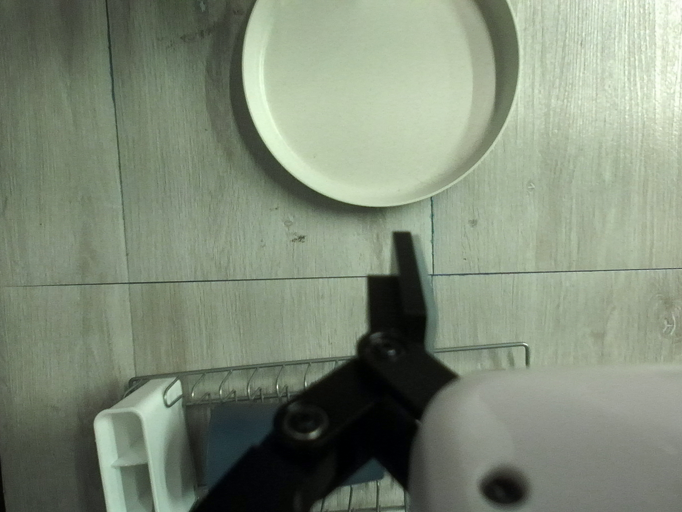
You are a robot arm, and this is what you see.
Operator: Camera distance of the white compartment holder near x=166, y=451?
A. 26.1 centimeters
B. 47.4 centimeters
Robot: B
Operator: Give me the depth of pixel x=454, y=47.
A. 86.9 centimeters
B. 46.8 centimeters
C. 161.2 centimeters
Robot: B
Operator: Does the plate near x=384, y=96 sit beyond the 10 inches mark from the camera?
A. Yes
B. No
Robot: A
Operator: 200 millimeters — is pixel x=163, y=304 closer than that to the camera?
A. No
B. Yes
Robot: A
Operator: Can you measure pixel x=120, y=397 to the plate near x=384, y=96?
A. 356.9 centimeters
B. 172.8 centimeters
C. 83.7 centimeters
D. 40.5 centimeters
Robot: D
